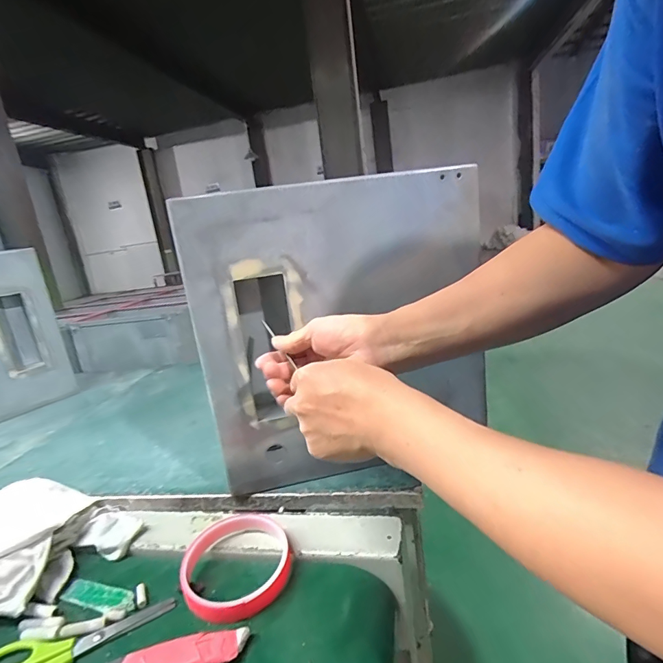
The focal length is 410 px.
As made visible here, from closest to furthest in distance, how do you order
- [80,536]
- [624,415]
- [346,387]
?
[346,387], [80,536], [624,415]

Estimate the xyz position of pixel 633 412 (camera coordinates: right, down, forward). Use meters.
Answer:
(1.135, 0.303, 1.543)

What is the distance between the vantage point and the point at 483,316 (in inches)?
12.37

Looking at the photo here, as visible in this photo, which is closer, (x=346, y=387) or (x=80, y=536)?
(x=346, y=387)

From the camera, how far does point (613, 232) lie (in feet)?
0.963

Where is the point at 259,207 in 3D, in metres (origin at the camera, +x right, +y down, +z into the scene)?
(-0.068, -0.117, 0.386)

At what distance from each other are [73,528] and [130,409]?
37.8 cm

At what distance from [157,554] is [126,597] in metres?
0.043

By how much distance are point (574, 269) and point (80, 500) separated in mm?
531

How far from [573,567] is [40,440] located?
0.776 m

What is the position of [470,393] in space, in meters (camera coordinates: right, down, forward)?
(0.157, 0.070, 0.463)

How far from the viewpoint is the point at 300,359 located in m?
0.383

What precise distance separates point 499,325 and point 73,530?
0.436 m

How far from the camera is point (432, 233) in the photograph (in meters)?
0.427

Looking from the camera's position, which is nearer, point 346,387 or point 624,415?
point 346,387

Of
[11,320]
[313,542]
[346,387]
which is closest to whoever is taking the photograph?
[346,387]

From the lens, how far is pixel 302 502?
1.460 feet

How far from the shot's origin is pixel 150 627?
0.996 feet

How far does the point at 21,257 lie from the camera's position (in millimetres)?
801

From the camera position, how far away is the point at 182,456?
0.555 metres

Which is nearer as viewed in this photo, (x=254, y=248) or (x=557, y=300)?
(x=557, y=300)

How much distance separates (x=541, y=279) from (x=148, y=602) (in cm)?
39.7

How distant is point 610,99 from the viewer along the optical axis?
24.9cm
